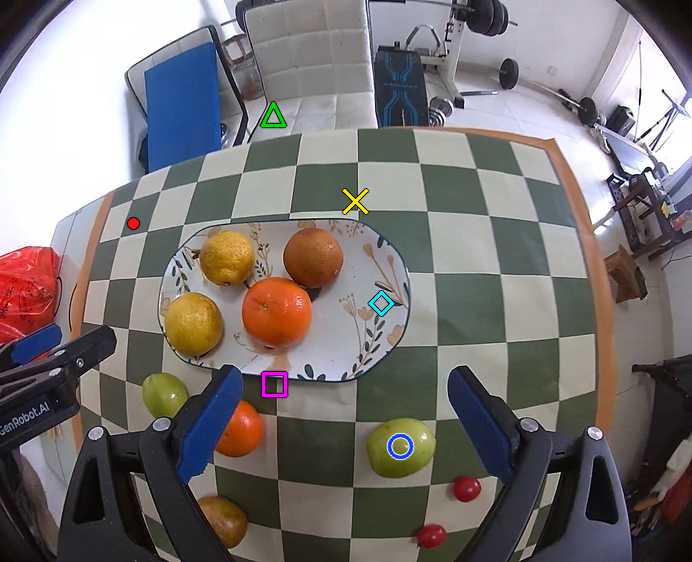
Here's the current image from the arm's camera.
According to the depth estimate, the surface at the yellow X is twenty-nine centimetres from the camera.
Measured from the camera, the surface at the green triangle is seventy-five centimetres away.
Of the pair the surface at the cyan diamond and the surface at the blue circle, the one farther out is the surface at the cyan diamond.
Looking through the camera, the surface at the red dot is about thirty-three centimetres away.
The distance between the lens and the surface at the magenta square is twenty-five centimetres.
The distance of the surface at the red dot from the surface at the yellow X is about thirty-six centimetres.
